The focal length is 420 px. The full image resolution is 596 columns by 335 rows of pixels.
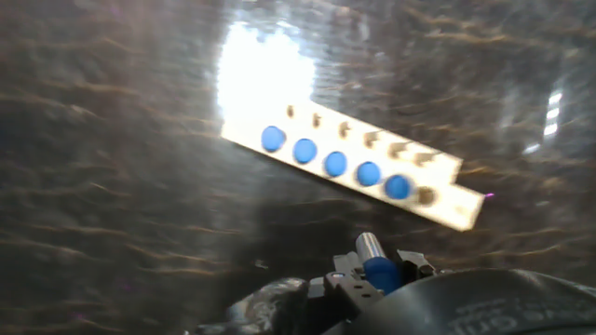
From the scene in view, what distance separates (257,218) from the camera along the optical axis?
45.8 centimetres

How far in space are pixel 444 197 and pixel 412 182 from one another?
41 millimetres

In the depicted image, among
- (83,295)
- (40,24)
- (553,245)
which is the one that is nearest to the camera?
(40,24)

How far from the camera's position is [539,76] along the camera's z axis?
0.47 m

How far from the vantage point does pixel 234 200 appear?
454 mm

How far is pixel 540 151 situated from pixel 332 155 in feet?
0.89

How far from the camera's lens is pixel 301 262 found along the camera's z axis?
0.47m

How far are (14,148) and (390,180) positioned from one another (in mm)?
378

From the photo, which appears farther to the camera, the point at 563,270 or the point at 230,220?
the point at 563,270

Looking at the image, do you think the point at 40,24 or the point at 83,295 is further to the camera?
the point at 83,295

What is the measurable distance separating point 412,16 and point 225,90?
0.700ft

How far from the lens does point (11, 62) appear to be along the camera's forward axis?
0.42 metres

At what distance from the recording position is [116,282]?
1.489 ft

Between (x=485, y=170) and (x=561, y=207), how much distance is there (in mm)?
99

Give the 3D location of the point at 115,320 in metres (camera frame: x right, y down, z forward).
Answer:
(-0.203, 0.162, 0.457)

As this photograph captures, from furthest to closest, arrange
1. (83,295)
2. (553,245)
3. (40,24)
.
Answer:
(553,245)
(83,295)
(40,24)

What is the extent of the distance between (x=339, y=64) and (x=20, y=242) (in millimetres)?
384

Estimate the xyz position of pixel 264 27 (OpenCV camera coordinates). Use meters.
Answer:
(-0.041, -0.149, 0.440)

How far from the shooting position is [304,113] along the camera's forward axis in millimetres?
441

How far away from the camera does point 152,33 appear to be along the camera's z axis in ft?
1.42

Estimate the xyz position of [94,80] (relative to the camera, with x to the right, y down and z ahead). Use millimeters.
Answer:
(-213, -91, 431)

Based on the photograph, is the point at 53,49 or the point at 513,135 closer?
the point at 53,49

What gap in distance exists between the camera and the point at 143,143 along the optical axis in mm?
442
